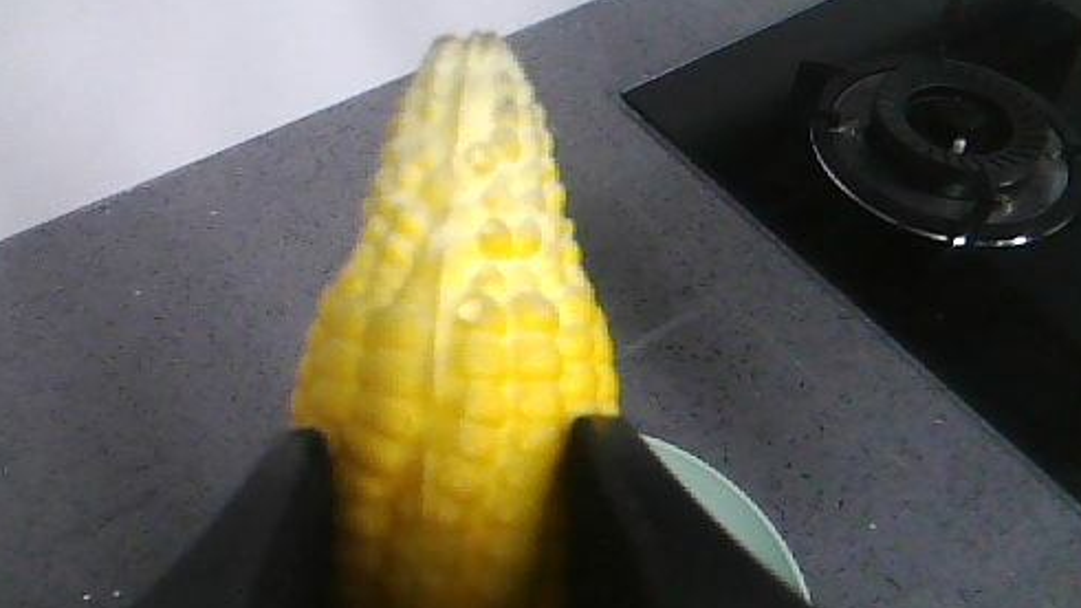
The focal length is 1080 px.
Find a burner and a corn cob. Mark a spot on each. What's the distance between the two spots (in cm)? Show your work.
Burner: pixel (947, 148), depth ≈ 69.9 cm
Corn cob: pixel (459, 346), depth ≈ 11.3 cm
Offset across the image ≈ 32.6 cm
Depth offset = 69.9 - 11.3 = 58.6 cm
Total distance = √(offset across the image² + depth offset²) = √(32.6² + 58.6²) = 67.1 cm
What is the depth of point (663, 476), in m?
0.102
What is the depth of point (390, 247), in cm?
12.1
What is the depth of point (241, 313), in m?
0.648
